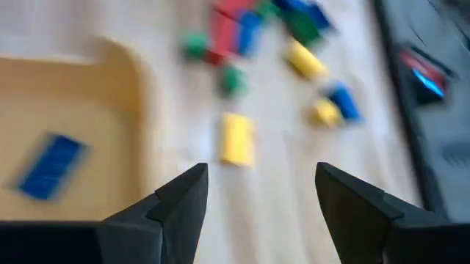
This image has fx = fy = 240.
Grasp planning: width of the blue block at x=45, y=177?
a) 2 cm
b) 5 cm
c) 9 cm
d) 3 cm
d
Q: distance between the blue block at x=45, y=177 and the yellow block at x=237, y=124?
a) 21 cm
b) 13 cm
a
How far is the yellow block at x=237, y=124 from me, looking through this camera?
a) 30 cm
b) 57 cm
a
